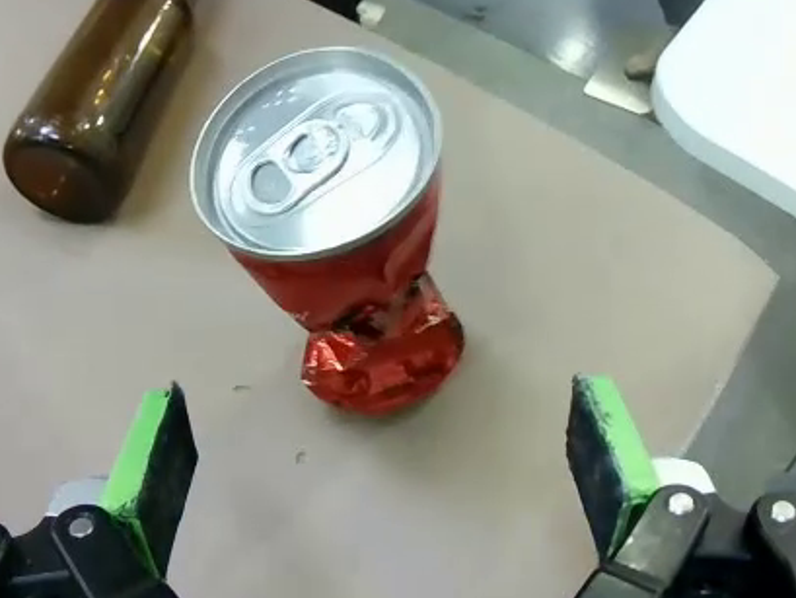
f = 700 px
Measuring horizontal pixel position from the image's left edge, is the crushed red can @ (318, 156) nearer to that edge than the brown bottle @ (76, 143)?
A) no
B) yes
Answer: A) no
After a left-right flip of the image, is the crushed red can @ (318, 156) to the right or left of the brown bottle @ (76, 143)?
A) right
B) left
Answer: B) left
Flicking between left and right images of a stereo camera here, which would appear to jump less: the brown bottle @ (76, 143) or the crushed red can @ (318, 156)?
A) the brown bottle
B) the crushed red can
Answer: A) the brown bottle
